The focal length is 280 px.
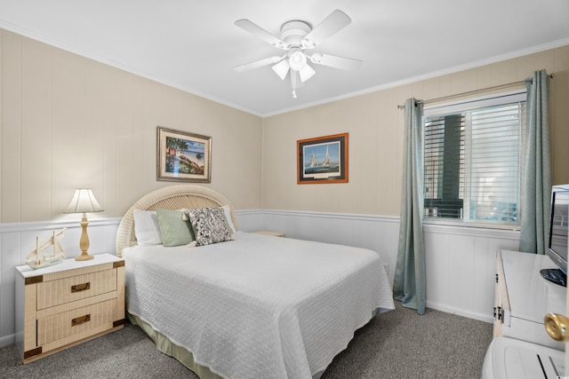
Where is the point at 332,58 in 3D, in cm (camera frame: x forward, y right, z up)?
(224, 38, 106)

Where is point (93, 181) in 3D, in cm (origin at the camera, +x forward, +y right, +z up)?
(270, -186, 8)

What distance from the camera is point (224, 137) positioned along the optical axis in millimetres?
3990

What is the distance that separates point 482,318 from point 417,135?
193 centimetres

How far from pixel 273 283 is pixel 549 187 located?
95.0 inches

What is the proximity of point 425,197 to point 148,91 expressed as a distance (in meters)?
3.36

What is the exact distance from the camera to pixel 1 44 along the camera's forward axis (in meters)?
2.17

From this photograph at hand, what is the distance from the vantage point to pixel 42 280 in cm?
201

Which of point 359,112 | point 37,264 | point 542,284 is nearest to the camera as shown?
point 542,284

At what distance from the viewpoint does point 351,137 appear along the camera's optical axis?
142 inches

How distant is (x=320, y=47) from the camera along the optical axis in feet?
8.22

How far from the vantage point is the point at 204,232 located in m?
2.85

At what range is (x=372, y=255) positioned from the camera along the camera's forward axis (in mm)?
2510

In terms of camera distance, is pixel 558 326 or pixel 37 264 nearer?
pixel 558 326

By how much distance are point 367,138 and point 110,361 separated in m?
3.32

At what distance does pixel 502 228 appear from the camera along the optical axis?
2.63 metres

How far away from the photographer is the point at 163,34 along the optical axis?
231 cm

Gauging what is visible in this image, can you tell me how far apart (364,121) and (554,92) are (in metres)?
1.73

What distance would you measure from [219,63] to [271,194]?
221 cm

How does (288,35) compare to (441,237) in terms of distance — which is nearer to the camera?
(288,35)

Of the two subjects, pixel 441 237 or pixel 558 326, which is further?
pixel 441 237

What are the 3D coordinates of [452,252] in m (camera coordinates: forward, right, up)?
(2.89, 1.76, -0.66)

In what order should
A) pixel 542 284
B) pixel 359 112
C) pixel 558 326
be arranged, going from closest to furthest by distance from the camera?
pixel 558 326
pixel 542 284
pixel 359 112
